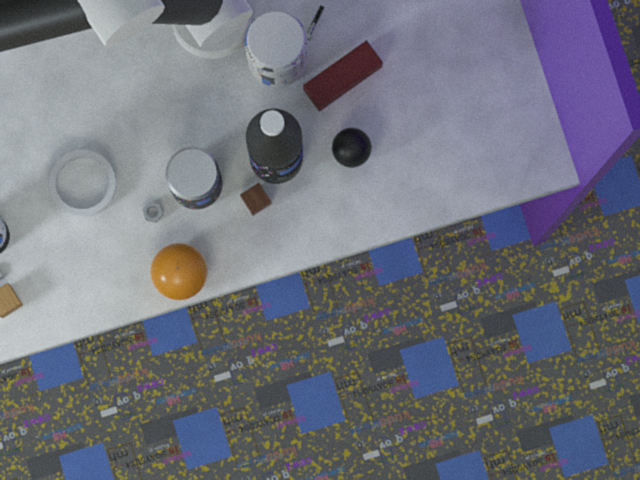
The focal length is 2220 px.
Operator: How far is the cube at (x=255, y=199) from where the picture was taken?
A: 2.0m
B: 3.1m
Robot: B: 3.1m
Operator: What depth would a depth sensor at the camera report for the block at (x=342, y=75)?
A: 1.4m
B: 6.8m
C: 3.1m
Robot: C: 3.1m
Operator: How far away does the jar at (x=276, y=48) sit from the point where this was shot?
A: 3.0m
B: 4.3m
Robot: A: 3.0m
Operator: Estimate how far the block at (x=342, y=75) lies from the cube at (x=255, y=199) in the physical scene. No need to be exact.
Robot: 0.2m
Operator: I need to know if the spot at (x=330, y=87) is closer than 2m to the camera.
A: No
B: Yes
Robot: A: No
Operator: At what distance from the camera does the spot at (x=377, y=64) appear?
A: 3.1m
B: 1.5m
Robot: A: 3.1m
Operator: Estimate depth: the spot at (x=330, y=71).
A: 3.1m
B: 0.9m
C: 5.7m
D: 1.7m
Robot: A: 3.1m
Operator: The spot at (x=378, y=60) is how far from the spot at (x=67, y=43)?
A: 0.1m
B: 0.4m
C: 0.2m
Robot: B: 0.4m
